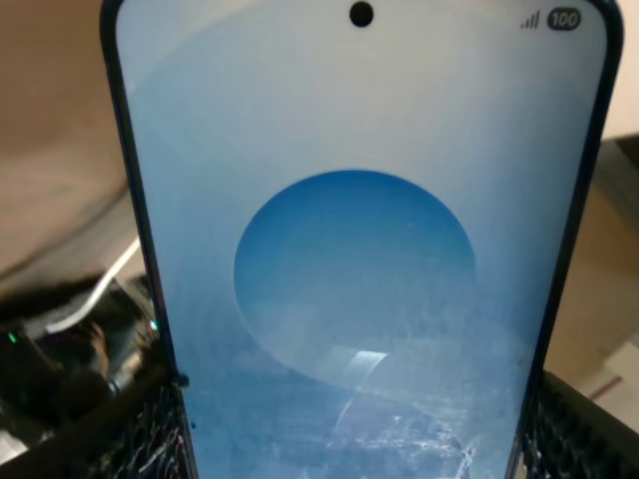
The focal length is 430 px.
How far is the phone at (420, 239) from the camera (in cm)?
7.6
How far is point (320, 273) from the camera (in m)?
0.080
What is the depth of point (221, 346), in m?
0.085
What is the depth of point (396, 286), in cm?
8.1
